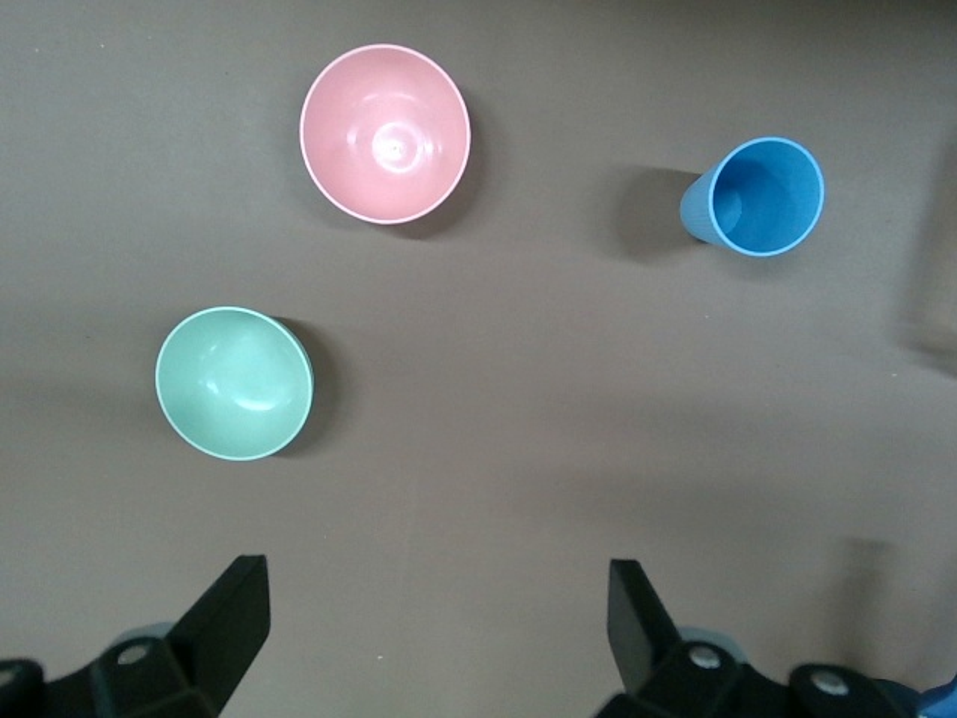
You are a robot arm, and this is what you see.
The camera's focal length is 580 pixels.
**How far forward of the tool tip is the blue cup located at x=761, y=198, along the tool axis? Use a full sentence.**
Depth-wise, along the approach, the blue cup located at x=761, y=198 lies in front of the fingers by 33.3 cm.

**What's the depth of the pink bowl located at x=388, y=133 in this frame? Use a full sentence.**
In this image, the depth of the pink bowl located at x=388, y=133 is roughly 49.6 cm.

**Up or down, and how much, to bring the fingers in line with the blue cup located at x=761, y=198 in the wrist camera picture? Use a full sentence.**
Viewed through the wrist-mounted camera, the blue cup located at x=761, y=198 is displaced vertically from the gripper's boresight by 15.8 cm up.

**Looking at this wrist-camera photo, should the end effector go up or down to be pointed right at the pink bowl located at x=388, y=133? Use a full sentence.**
For the fingers to point right at the pink bowl located at x=388, y=133, the wrist-cam view says move up.

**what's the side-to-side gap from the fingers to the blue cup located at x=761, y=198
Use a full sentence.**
The arm's lateral step to align the jaws with the blue cup located at x=761, y=198 is 24.7 cm right.

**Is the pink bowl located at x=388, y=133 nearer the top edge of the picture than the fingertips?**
Yes.

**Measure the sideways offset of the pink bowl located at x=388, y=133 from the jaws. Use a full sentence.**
The horizontal offset in the image from the tool tip to the pink bowl located at x=388, y=133 is 6.7 cm left.

